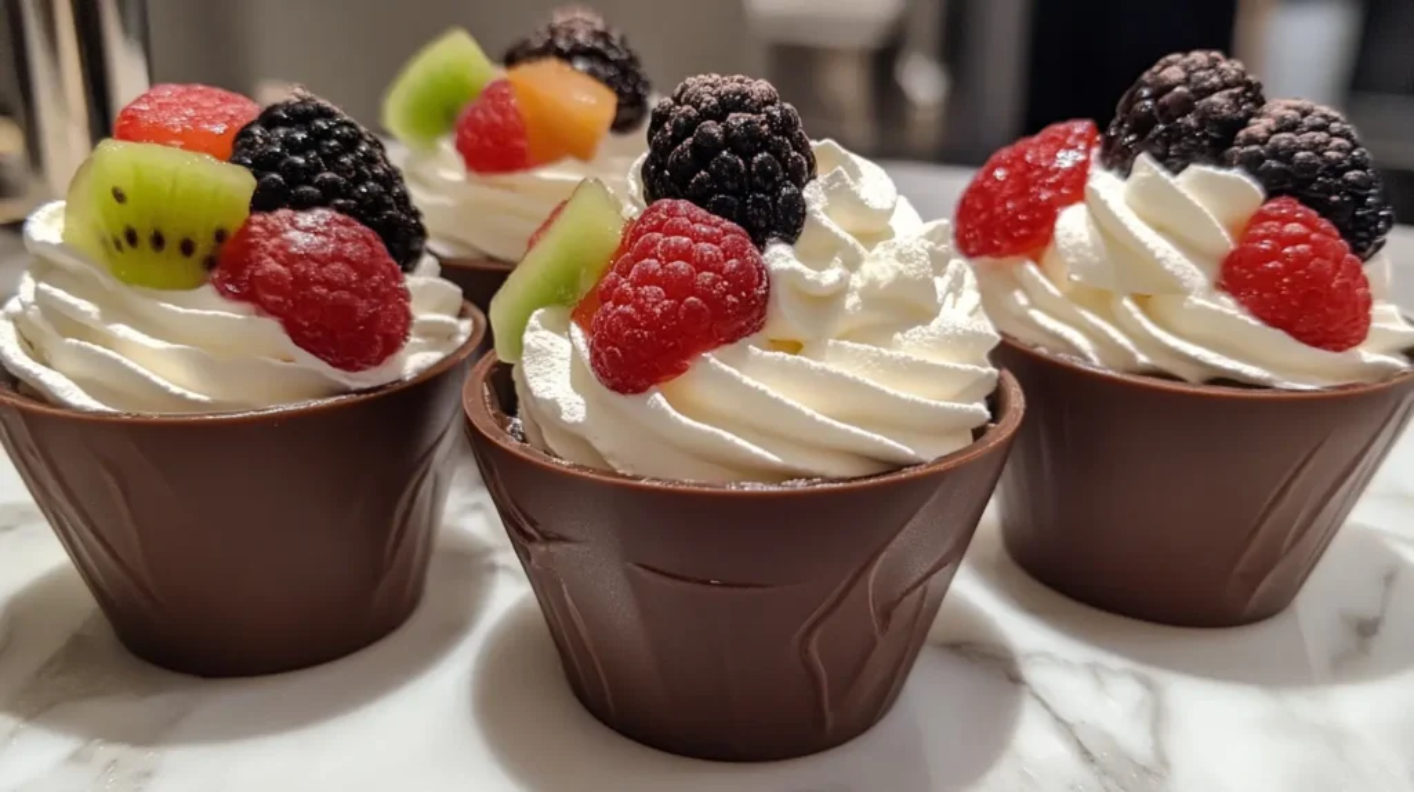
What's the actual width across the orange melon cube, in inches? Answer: about 0.8 inches
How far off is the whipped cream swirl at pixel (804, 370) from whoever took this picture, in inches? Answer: about 9.7 inches
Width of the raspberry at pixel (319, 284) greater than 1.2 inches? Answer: no
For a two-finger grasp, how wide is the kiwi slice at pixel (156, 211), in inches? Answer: about 1.0 inches
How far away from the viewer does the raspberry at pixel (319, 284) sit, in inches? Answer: about 10.2 inches
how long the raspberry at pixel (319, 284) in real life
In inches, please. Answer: about 1.0 inches
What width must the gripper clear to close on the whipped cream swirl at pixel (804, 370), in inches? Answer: about 2.3 inches
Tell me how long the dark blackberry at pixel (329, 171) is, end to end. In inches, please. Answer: about 1.1 inches
